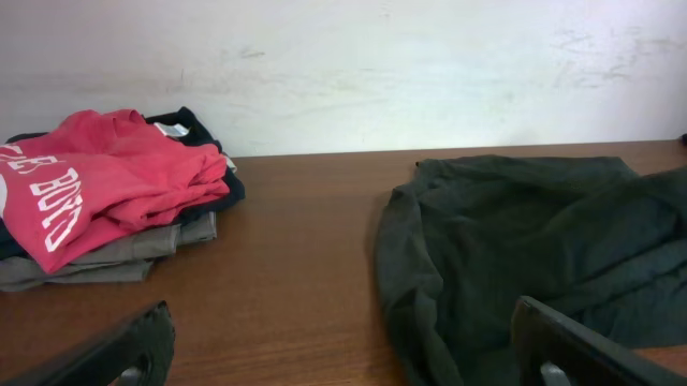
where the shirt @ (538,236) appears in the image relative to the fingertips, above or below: Above.
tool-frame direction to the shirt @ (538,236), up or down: Down.
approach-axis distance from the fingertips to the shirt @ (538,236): 28.0 cm.
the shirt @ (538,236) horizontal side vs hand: Right.
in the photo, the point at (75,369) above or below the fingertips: Below.
